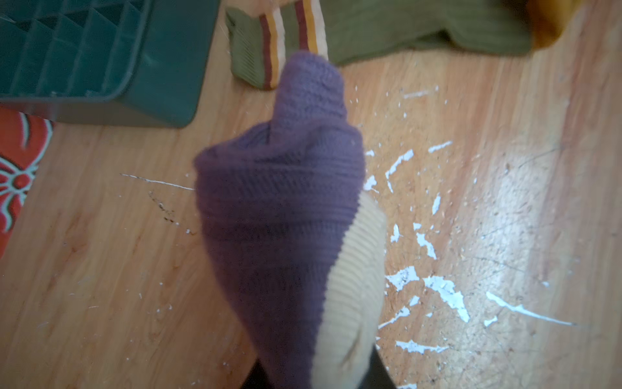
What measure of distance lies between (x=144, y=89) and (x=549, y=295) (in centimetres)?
37.0

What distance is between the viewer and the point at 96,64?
0.844ft

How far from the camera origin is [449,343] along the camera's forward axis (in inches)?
6.55

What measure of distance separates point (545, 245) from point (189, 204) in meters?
0.330

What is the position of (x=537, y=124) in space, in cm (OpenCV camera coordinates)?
(17.4, -4.6, 17.1)

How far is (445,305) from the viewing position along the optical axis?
0.171m

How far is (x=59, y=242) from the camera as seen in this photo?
12.22 inches

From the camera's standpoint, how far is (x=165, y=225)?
261 mm

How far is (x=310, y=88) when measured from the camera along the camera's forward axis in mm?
66

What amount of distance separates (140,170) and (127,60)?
0.122 meters

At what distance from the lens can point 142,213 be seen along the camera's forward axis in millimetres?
275

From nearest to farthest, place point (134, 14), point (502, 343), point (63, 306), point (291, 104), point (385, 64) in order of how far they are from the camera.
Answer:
point (291, 104) → point (502, 343) → point (385, 64) → point (134, 14) → point (63, 306)

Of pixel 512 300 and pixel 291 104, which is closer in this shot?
pixel 291 104

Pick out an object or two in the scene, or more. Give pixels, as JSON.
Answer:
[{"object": "purple sock", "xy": [279, 209]}]

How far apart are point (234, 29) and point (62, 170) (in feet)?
1.138

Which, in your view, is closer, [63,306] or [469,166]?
[469,166]

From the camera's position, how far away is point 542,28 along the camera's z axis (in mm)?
163

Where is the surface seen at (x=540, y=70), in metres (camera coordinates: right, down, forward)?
(0.182, -0.089, 0.176)
